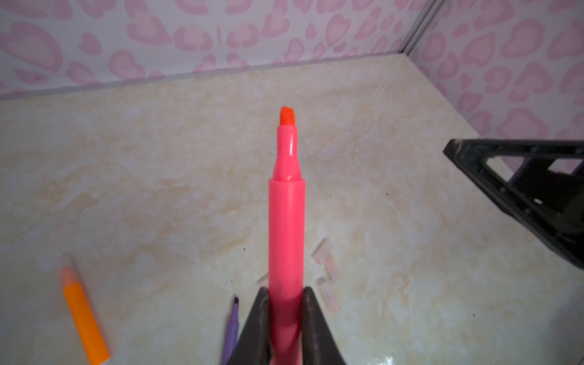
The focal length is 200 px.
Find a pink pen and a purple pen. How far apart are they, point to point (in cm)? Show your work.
Pink pen: pixel (286, 183), depth ≈ 7.7 cm
Purple pen: pixel (232, 330), depth ≈ 25.1 cm
Offset in the image plane ≈ 18.1 cm
Depth offset = 25.1 - 7.7 = 17.4 cm
Total distance = √(offset in the image plane² + depth offset²) = √(18.1² + 17.4²) = 25.1 cm
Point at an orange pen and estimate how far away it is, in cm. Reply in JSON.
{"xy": [92, 340], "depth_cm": 22.5}
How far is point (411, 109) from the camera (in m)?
0.528
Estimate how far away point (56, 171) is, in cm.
30.8
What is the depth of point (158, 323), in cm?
24.9
